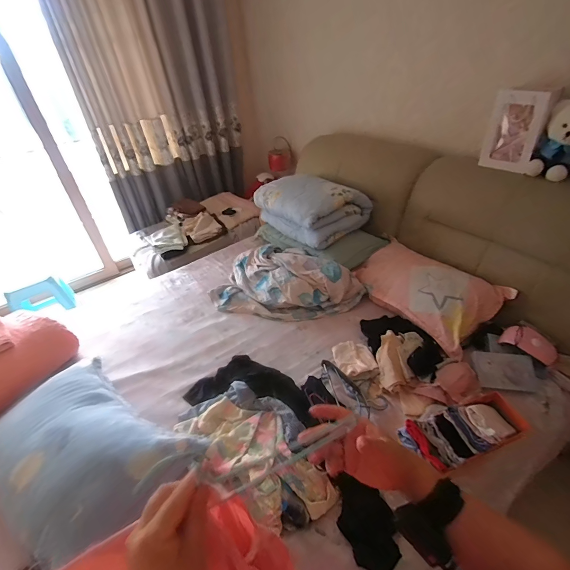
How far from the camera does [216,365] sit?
4.531 ft

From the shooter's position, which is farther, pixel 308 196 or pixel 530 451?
pixel 308 196

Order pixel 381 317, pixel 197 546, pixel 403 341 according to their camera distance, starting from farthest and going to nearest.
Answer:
pixel 381 317, pixel 403 341, pixel 197 546

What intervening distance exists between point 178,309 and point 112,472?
35.57 inches

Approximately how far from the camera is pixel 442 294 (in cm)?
143.0

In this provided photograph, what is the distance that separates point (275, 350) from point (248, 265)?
1.928ft

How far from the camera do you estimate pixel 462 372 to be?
48.01 inches

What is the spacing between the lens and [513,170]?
4.733ft

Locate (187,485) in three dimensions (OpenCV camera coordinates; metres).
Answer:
(-0.098, 0.203, 0.329)

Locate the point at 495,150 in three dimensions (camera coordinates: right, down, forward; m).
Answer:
(0.962, -0.616, 1.485)

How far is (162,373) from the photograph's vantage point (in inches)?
54.66

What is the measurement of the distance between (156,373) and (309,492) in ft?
2.606

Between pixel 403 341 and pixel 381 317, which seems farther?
pixel 381 317

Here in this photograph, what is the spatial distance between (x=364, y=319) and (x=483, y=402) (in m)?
0.604

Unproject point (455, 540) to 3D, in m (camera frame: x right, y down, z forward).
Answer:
(0.219, 0.329, 0.419)

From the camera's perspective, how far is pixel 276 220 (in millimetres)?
1946

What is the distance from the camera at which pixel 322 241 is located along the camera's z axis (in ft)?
5.546

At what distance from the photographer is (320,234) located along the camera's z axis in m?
1.677

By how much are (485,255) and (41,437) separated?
188.9 centimetres

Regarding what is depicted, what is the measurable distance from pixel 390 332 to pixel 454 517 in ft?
2.930

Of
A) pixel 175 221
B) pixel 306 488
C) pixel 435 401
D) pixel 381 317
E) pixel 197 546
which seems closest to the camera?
pixel 197 546

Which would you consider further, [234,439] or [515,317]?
[515,317]

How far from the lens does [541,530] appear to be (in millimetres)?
1387
